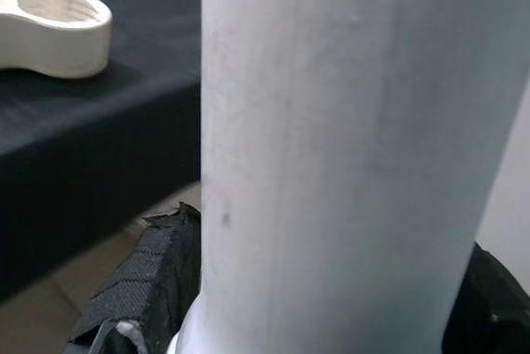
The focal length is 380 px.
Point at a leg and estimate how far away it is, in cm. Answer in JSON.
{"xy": [355, 163], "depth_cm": 4.8}
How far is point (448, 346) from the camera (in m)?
0.07
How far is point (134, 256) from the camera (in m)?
0.07
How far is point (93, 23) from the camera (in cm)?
25.2
